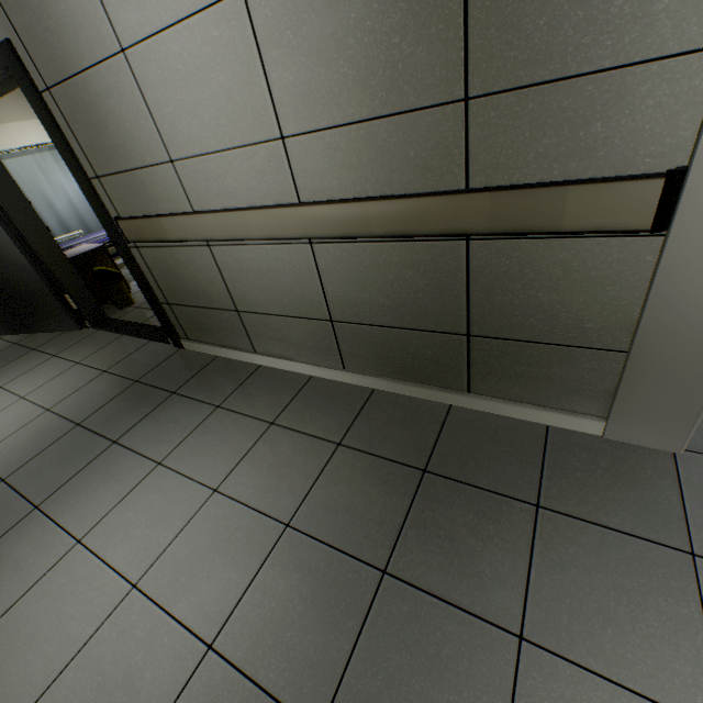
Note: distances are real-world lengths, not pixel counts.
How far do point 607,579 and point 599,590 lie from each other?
0.18 feet

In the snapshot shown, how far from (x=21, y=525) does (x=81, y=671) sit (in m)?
1.05

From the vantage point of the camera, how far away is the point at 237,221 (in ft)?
6.42

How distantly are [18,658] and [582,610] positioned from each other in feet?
7.14

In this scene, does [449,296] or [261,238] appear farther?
[261,238]

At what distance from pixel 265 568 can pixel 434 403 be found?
122 centimetres

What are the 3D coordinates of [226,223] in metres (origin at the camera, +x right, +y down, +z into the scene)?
(-0.71, -0.73, 2.01)

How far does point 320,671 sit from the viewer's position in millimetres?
1204

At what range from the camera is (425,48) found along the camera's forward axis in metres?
1.17

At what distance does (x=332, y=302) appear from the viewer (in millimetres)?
2055

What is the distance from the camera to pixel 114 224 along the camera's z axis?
2.60m

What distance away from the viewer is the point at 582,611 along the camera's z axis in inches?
47.2

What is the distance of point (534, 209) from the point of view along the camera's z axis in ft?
4.11

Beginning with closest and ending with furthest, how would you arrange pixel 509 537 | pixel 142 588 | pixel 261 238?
pixel 509 537, pixel 142 588, pixel 261 238

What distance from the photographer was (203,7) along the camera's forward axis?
142cm

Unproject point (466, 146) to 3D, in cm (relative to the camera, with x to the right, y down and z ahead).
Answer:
(42, -75, 128)

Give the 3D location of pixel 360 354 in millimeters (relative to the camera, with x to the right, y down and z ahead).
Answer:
(59, 17, 2203)

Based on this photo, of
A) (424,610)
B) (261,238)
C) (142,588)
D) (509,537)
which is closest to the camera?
(424,610)

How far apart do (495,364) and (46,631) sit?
233 cm

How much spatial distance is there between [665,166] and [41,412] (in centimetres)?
404

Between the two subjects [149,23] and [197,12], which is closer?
[197,12]

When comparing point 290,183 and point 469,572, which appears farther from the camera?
point 290,183

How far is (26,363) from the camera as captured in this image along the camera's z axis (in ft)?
12.0
